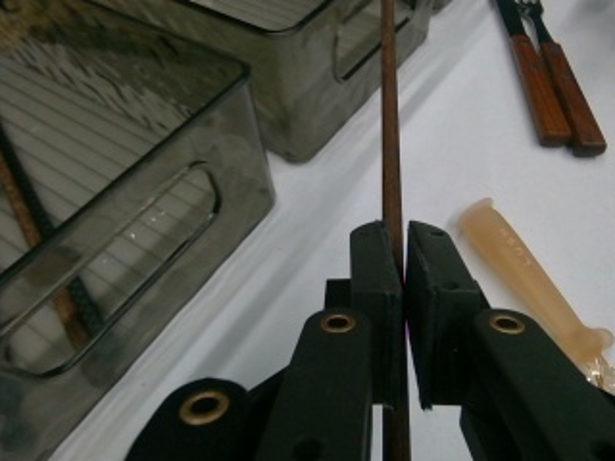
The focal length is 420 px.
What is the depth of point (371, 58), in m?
0.230
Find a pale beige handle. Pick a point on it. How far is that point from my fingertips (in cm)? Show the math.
Where the fingertips would meet: at (397, 253), depth ≈ 11.2 cm
Pale beige handle: at (487, 231), depth ≈ 18.6 cm
Forward = object depth − fingertip depth = 18.6 − 11.2 = 7.4 cm
Right of the fingertips ≈ 4.7 cm
Down from the fingertips ≈ -0.6 cm
Distance = √(forward² + right² + down²) = √(7.4² + 4.7² + (-0.6)²) = 8.8 cm
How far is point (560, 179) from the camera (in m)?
0.221
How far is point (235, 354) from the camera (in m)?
0.169
